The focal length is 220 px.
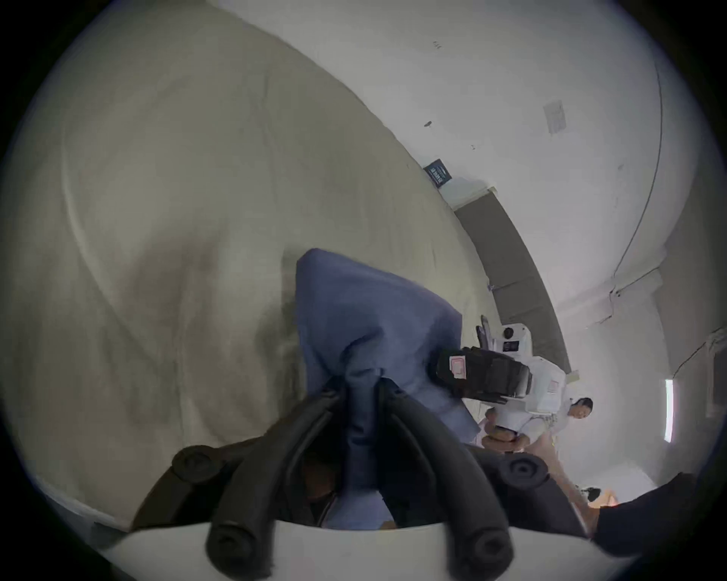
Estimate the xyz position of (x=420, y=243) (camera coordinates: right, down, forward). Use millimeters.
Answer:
(106, -89, 385)

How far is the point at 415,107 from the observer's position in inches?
30.17

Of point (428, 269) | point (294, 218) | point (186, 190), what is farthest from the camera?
point (428, 269)

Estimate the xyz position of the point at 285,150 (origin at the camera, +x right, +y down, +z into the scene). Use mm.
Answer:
(-76, -138, 172)

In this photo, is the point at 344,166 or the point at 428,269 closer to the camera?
the point at 344,166

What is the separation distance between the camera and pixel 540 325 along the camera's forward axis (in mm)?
743

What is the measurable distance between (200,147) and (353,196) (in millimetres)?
176

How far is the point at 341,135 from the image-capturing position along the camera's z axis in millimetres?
298

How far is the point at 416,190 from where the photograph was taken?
22.48 inches

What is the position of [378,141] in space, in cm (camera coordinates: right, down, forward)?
(4.0, -41.3, 49.8)

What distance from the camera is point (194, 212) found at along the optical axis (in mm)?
92

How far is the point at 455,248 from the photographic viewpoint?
68.4cm

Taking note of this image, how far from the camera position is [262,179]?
13.9 cm

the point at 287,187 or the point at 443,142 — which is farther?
the point at 443,142

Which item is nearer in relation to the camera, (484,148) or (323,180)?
(323,180)

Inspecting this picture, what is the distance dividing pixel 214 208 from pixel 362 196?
7.74 inches

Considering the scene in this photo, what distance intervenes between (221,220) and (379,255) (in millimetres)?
165

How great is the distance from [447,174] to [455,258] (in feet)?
2.730

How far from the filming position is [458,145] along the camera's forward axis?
37.08 inches

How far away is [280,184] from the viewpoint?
0.154 m

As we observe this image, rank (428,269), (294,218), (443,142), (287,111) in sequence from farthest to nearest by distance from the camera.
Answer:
(443,142) → (428,269) → (287,111) → (294,218)

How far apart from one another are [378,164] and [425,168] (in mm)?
899

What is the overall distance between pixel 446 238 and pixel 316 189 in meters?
0.538
